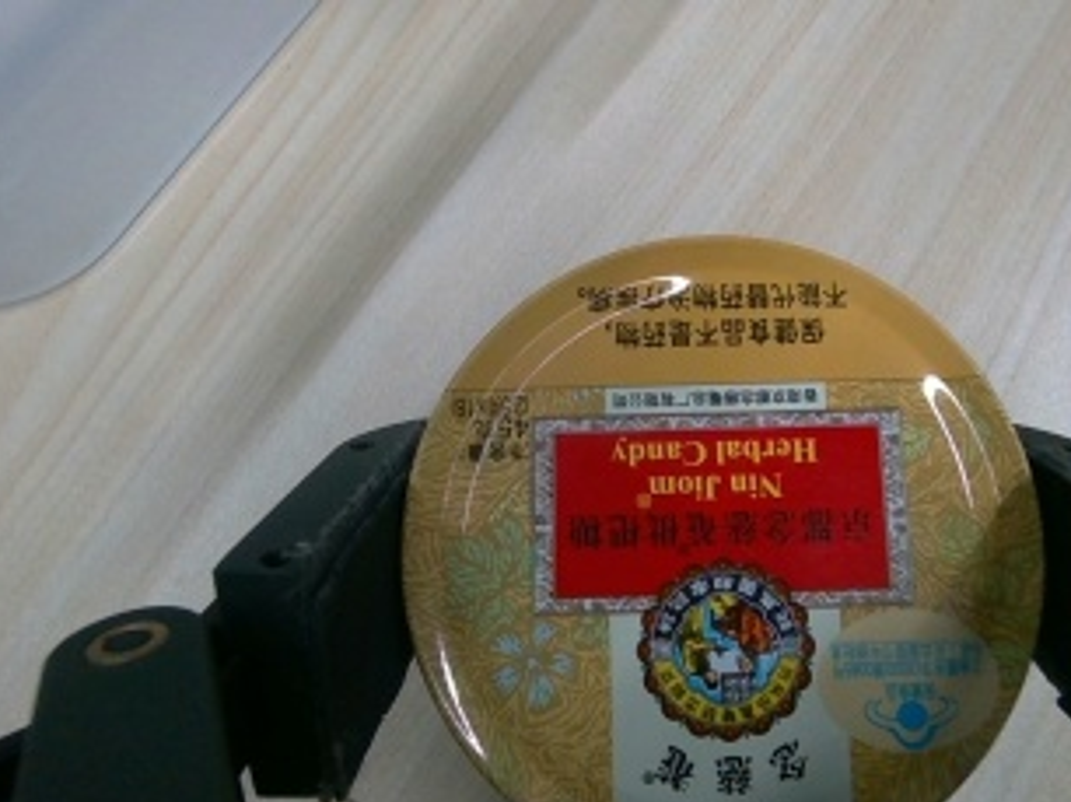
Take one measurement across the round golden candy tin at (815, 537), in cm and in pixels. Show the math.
Physical size ≈ 6.4 cm
Opposite edges: (407, 537), (1037, 537)
Apparent size = 1037 - 407 = 630 px
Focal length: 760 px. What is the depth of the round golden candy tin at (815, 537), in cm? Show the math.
Depth = focal length · physical size / apparent size = 760 · 6.4 / 630 = 7.7 cm
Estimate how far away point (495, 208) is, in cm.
14.5
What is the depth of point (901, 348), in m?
0.079
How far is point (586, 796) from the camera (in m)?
0.072
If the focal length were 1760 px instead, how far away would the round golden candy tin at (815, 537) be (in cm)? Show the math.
Depth = focal length · physical size / apparent size = 1760 · 6.4 / 630 = 17.9 cm
